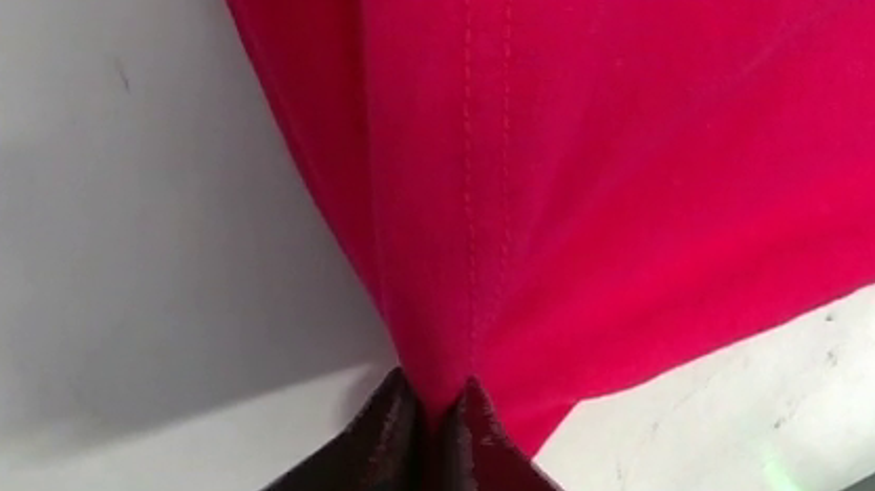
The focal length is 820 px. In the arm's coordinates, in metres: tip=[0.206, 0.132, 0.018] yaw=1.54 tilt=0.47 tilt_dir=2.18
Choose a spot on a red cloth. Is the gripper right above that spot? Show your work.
Red cloth: at (636, 68)
Going straight down, the gripper lands at: (409, 341)
Gap right in the image ≈ 0.041 m
Gap up in the image ≈ 0.051 m
Image right, in the arm's axes = (cos(yaw), sin(yaw)) = (cos(1.54), sin(1.54)) = (0.031, 1.000)
Image up, in the arm's axes = (-sin(yaw), cos(yaw)) = (-1.000, 0.031)
Move = gap right × image right + gap up × image up = 0.041 × (0.031, 1.000) + 0.051 × (-1.000, 0.031) = (-0.050, 0.043) m
Goal = tip + move = (0.206, 0.132) + (-0.050, 0.043) = (0.156, 0.175) m
Length of the move = √((-0.050)² + 0.043²) = 0.066 m
Lined up (within 0.02 m)? 0.066 ≥ 0.02, so no
